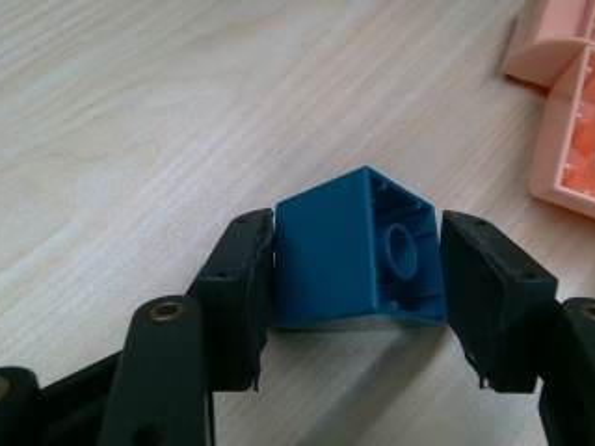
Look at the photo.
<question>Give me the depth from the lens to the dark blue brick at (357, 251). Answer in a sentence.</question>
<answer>From where the picture was taken, the dark blue brick at (357, 251) is about 0.077 m away.</answer>
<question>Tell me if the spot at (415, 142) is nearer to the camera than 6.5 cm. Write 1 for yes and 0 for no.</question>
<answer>0</answer>
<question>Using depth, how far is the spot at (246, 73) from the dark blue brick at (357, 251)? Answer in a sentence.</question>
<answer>The vector from the spot at (246, 73) to the dark blue brick at (357, 251) has a length of 0.088 m.</answer>
